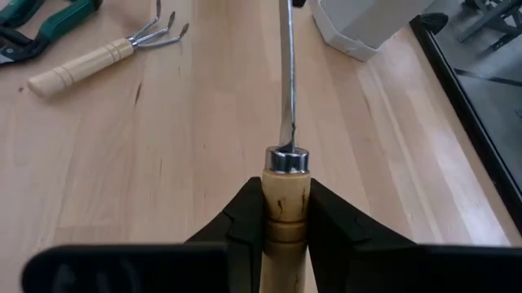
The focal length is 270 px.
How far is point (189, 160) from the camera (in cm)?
23.8
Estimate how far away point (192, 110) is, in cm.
26.2
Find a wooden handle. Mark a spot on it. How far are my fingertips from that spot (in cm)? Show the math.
Where the fingertips would meet: at (284, 190), depth ≈ 10.9 cm
Wooden handle: at (47, 84), depth ≈ 21.1 cm
Forward = object depth − fingertip depth = 21.1 − 10.9 = 10.2 cm
Right of the fingertips ≈ -18.1 cm
Down from the fingertips ≈ -6.8 cm
Straight-line distance = √(forward² + right² + down²) = √(10.2² + (-18.1)² + (-6.8)²) = 21.9 cm
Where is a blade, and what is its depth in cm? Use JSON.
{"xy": [287, 143], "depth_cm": 9.5}
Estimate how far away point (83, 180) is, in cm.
20.1
